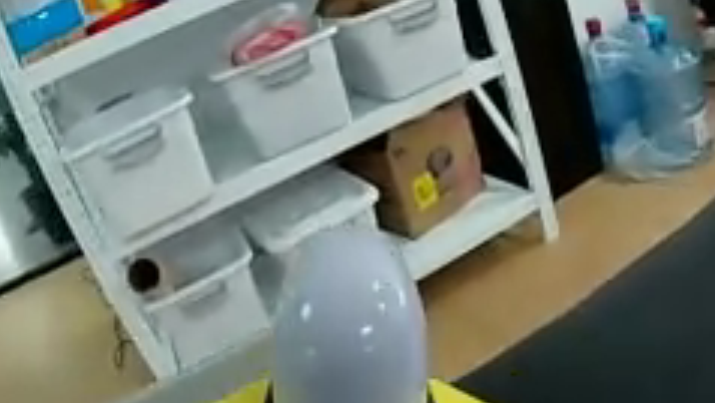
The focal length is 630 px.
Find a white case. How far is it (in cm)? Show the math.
Position in the image: (401, 46)
Edge pixels: (391, 5), (422, 87)
Span in pixels = √((422 - 391)² + (87 - 5)²) = 88 px
True span ≈ 21.7 cm
Depth = focal length × true span / span in pixels = 630 × 21.7 / 88 = 155.4 cm
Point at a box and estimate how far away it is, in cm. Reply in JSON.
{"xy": [422, 166], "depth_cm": 171.6}
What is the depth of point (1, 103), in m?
2.73
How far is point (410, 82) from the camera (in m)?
1.53
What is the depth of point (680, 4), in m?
2.38
